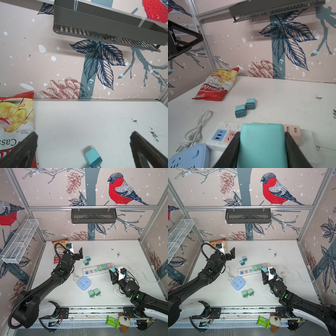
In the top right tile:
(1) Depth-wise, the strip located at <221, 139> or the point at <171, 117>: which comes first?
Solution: the strip located at <221, 139>
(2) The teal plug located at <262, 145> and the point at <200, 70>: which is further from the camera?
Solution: the point at <200, 70>
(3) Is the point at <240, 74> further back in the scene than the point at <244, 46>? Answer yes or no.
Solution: yes
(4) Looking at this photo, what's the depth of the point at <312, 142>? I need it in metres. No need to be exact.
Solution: around 0.22 meters
